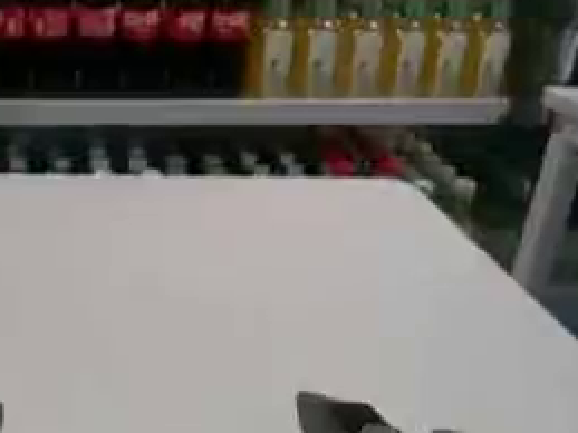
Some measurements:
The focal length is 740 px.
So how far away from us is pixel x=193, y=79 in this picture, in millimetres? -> 1234 mm
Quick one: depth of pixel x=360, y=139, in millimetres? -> 1480 mm
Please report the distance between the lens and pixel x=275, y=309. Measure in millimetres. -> 503 mm
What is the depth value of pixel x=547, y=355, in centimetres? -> 49.2 cm
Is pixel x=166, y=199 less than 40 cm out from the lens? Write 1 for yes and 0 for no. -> 0
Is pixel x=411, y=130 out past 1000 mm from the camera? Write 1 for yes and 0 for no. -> 1
